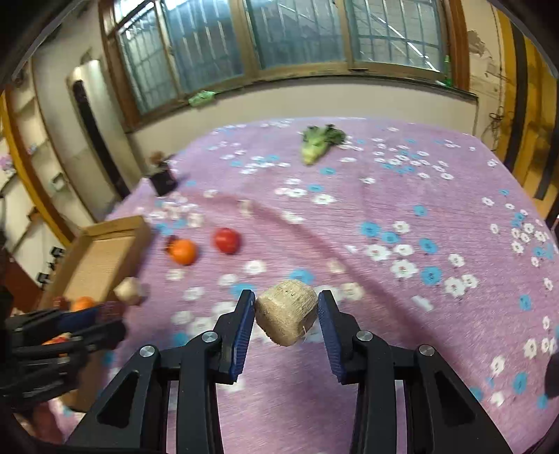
shallower of the beige chunk at (x=287, y=311) and pixel (x=181, y=294): beige chunk at (x=287, y=311)
the beige chunk at (x=287, y=311) to pixel (x=273, y=350) dist (millimetres): 76
depth reading for pixel (x=457, y=280) (millimetres): 165
distance from camera to pixel (x=273, y=350) (millimetres): 161
